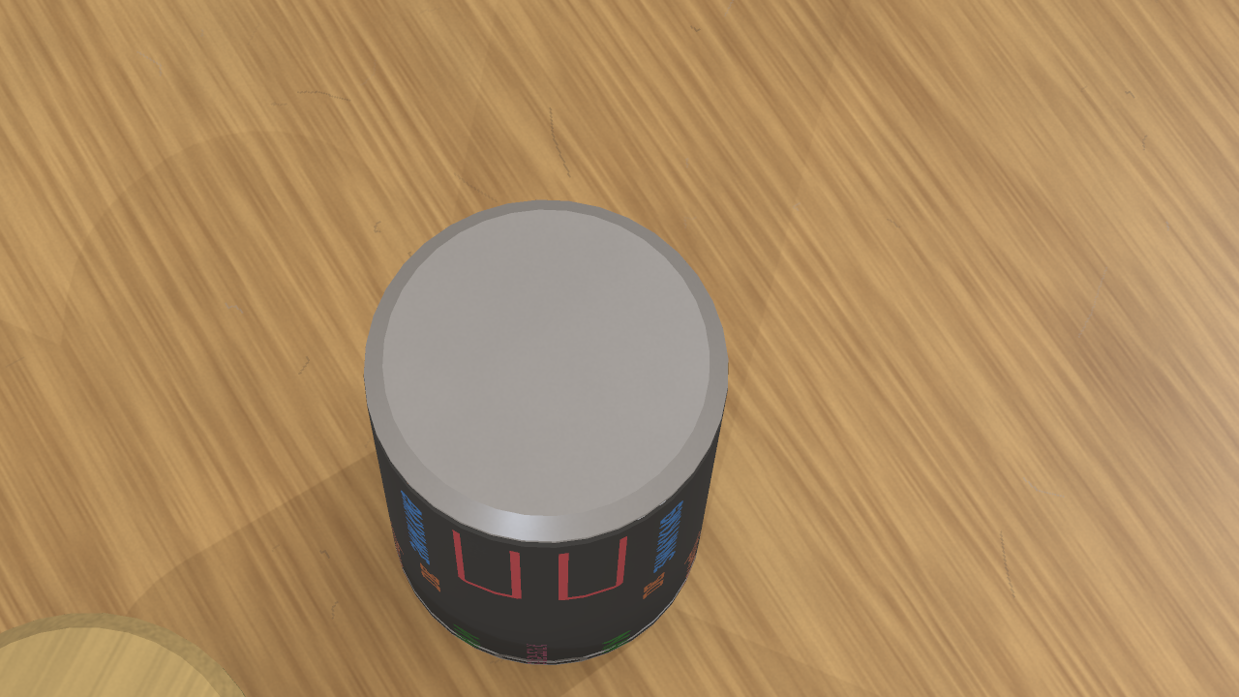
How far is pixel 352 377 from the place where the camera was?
630 millimetres

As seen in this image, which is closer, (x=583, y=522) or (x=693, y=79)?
(x=583, y=522)

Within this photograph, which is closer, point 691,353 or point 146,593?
point 691,353

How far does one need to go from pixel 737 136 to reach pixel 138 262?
15.5 cm

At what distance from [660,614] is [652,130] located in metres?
0.130

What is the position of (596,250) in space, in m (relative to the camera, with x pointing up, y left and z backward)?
(0.020, 0.005, -0.525)

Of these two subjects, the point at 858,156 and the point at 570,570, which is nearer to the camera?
the point at 570,570

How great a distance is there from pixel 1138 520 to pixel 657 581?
130mm

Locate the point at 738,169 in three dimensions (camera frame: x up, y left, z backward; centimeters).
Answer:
(4.6, -3.0, -65.3)

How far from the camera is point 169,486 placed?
0.619 metres

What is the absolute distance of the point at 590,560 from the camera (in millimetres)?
523

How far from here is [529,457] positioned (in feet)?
1.668

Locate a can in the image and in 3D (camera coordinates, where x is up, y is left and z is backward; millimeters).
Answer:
[546, 426], at (-16, 15, -511)

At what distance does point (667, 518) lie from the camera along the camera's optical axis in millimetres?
525

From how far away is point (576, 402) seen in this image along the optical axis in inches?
20.18

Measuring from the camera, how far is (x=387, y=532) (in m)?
0.616

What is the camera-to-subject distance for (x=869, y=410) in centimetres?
63.1

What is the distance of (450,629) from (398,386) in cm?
10.5
